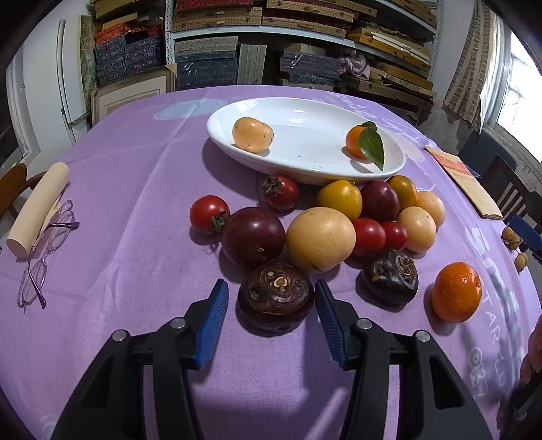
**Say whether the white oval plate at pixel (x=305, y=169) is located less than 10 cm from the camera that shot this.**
no

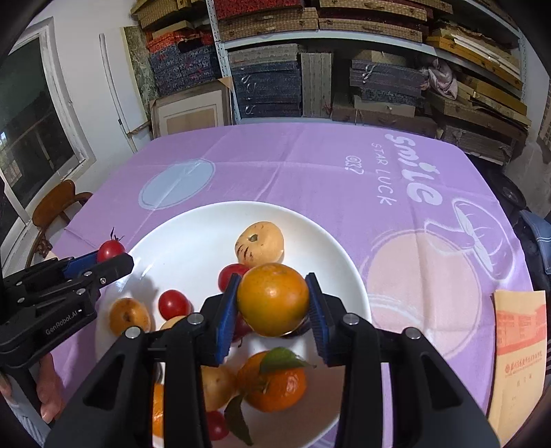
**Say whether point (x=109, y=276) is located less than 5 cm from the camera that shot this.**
no

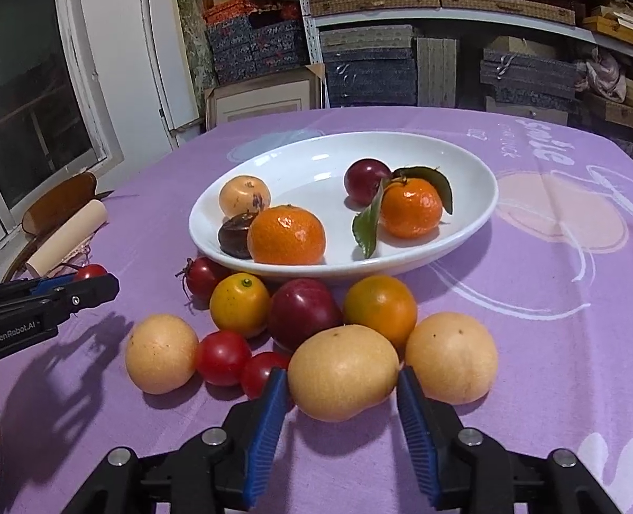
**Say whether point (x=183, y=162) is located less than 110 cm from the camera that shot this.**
yes

